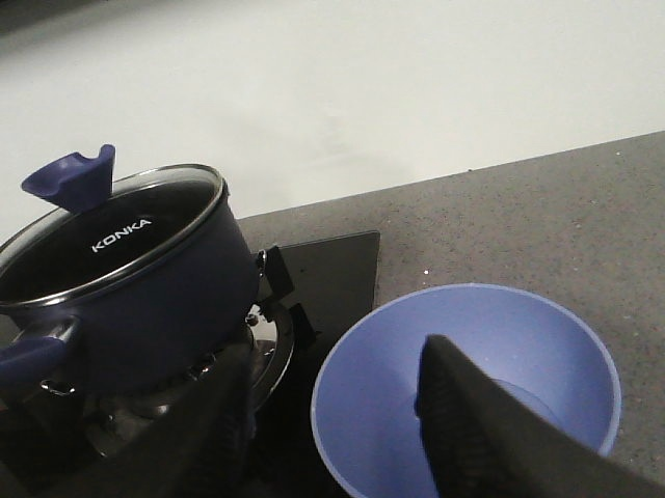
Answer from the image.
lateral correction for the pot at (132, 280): left
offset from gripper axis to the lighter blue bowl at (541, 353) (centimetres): 12.0 to the right and 9.5 down
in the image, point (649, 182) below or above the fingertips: above
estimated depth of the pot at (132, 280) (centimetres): 29.4
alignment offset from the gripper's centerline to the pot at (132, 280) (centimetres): 11.5 to the left and 5.5 down
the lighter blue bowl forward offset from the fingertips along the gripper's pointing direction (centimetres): 15.3
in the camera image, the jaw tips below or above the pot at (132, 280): below
